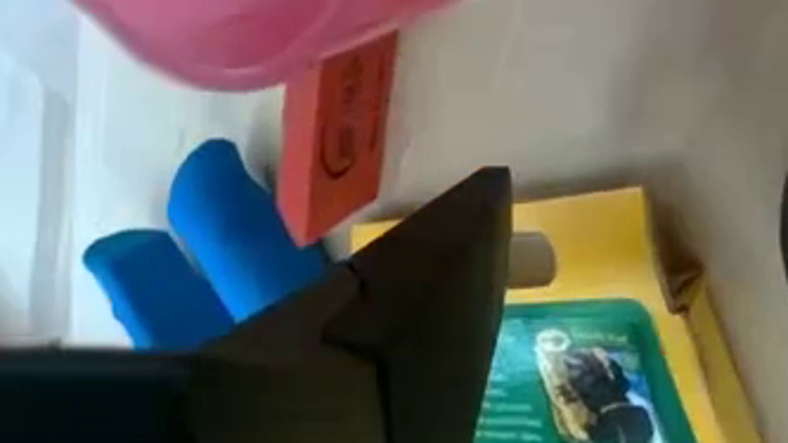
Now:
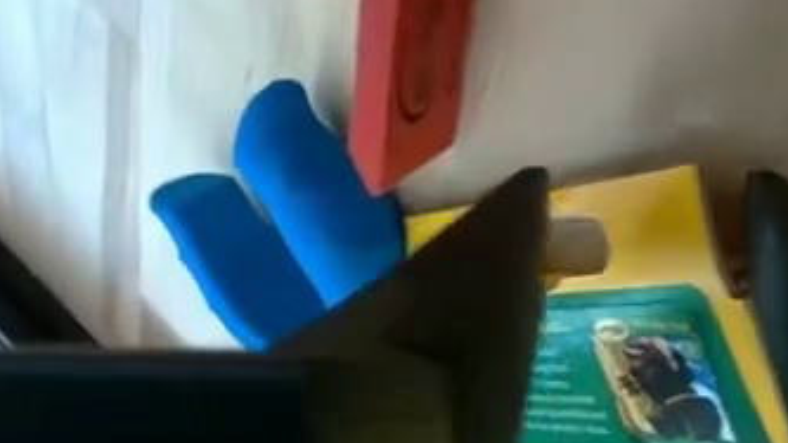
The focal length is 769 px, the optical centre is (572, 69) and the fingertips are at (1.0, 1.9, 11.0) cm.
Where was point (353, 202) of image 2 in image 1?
[281, 253]
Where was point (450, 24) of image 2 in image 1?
[371, 90]
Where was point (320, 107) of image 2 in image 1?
[252, 165]
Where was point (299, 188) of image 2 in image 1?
[230, 240]
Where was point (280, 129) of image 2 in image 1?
[213, 185]
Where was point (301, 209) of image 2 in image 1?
[232, 260]
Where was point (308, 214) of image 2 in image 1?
[239, 265]
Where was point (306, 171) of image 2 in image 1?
[237, 224]
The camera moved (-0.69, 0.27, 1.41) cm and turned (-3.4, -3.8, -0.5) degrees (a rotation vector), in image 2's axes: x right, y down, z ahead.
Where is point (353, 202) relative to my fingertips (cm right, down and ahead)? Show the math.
Match in image 1: (281, 253)
Lens distortion: small, but the parallax is too slight for a reliable depth
Depth ≈ 14.3 cm
Right of the camera = (x - centre x) × depth / focal length = (353 - 572) × 14.3 / 769 = -4.1 cm
Down from the camera = (y - centre y) × depth / focal length = (202 - 69) × 14.3 / 769 = 2.5 cm
Offset = (right, down, depth) - fingertips = (-4.1, 2.5, 14.3) - (1.0, 1.9, 11.0) = (-5.1, 0.6, 3.3) cm
Between the fingers? no
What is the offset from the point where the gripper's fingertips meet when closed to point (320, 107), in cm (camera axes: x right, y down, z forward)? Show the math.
Match in image 1: (252, 165)
Lens distortion: small
Corrected for the turn = (252, 165) rotated by (3.4, 3.8, 0.5) degrees = (311, 115)
Parallax in x = 311 - 320 = -9 px, too small to triangulate
Depth ≈ 15.8 cm
Right of the camera = (x - centre x) × depth / focal length = (320 - 572) × 15.8 / 769 = -5.2 cm
Down from the camera = (y - centre y) × depth / focal length = (107 - 69) × 15.8 / 769 = 0.8 cm
Offset = (right, down, depth) - fingertips = (-5.2, 0.8, 15.8) - (1.0, 1.9, 11.0) = (-6.2, -1.1, 4.8) cm
Between the fingers? no
